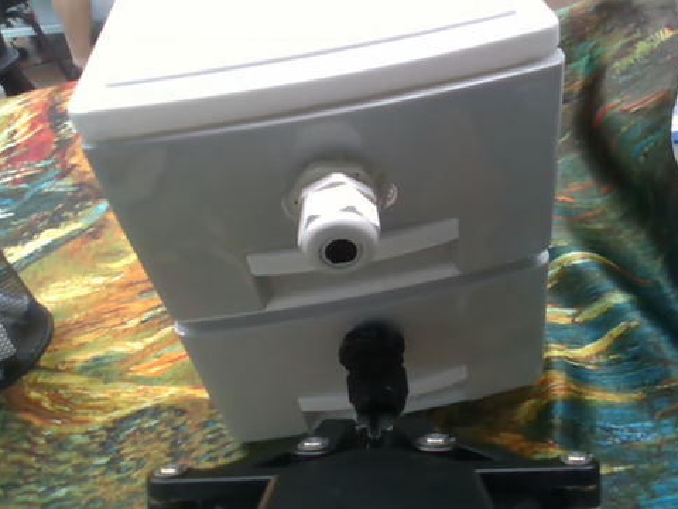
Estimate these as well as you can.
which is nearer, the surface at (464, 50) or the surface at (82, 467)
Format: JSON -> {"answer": "surface at (464, 50)"}
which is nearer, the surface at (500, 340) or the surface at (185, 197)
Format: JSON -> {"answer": "surface at (185, 197)"}
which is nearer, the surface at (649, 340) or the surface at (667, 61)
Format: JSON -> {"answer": "surface at (649, 340)"}
